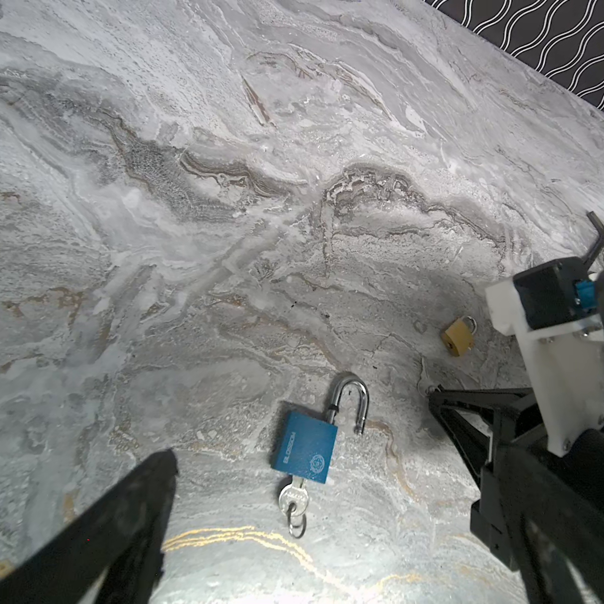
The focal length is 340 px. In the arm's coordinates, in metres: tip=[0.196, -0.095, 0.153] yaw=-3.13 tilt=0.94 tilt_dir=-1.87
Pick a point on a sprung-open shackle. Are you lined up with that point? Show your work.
Sprung-open shackle: pixel (364, 405)
Spot straight below the gripper: (246, 457)
Error right in the picture ≈ 0.083 m
Error up in the picture ≈ 0.031 m
Picture right, in the arm's axes = (cos(yaw), sin(yaw)) = (cos(-3.13), sin(-3.13)) = (-1.000, -0.012)
Picture up, in the arm's axes = (-sin(yaw), cos(yaw)) = (0.012, -1.000)
Move = error right × picture right + error up × picture up = 0.083 × (-1.000, -0.012) + 0.031 × (0.012, -1.000) = (-0.083, -0.032) m
Goal = tip + move = (0.196, -0.095) + (-0.083, -0.032) = (0.113, -0.127) m
Length of the move = √((-0.083)² + (-0.032)²) = 0.089 m
Lined up (within 0.02 m)? 0.089 ≥ 0.02, so no
